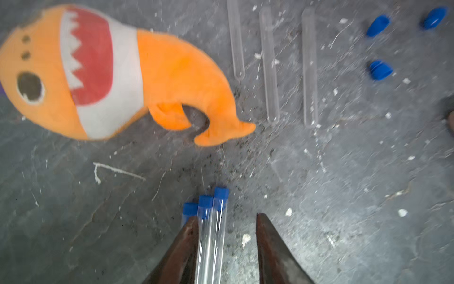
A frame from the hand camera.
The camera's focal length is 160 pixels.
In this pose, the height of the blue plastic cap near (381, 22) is 1.7 centimetres.
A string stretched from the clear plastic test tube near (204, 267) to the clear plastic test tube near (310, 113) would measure 19.6 centimetres.
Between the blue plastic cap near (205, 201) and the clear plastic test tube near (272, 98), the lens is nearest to the blue plastic cap.
